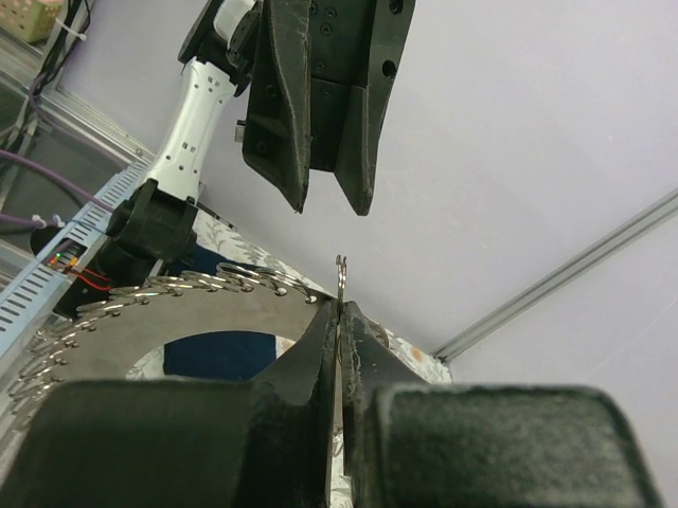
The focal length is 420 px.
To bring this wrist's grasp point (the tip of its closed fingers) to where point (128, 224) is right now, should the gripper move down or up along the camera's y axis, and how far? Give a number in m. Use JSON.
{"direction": "up", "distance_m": 0.055}

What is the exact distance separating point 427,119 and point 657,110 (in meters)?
0.409

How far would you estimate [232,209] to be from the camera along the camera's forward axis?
846 millimetres

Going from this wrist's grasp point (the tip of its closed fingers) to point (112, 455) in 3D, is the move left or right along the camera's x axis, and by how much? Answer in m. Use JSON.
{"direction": "left", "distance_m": 0.017}

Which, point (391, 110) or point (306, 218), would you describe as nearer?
point (391, 110)

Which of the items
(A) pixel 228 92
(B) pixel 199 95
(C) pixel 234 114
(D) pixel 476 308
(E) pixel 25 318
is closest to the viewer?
(E) pixel 25 318

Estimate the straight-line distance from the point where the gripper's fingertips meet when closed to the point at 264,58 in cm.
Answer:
13.7

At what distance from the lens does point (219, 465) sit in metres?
0.030

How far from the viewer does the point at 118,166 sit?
71.4 cm

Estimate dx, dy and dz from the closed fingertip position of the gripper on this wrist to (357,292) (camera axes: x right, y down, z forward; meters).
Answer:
(0.036, 0.061, 0.832)

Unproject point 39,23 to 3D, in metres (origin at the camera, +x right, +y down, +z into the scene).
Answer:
(-0.502, -0.390, 0.681)

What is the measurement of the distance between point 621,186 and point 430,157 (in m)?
0.395

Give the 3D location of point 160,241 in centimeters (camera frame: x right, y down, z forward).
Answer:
(-20.5, -1.9, 46.6)

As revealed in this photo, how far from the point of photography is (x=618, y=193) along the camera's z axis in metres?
0.827

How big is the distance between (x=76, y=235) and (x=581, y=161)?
858mm

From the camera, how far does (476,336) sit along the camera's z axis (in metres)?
1.041

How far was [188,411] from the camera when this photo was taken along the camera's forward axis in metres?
0.033

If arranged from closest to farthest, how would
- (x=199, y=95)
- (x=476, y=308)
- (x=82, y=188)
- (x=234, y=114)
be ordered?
1. (x=199, y=95)
2. (x=82, y=188)
3. (x=234, y=114)
4. (x=476, y=308)

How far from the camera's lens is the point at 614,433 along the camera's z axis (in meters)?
0.032

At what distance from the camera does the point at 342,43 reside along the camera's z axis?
0.214 m

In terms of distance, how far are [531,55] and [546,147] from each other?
0.173 meters

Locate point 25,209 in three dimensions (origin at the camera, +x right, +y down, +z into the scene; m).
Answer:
(-0.405, -0.064, 0.524)

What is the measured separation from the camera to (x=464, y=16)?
2.116 ft

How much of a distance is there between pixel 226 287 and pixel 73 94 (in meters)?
0.752

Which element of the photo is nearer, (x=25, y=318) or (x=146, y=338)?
(x=146, y=338)

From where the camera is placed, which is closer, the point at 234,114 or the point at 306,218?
the point at 234,114

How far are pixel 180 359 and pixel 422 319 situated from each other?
0.654m
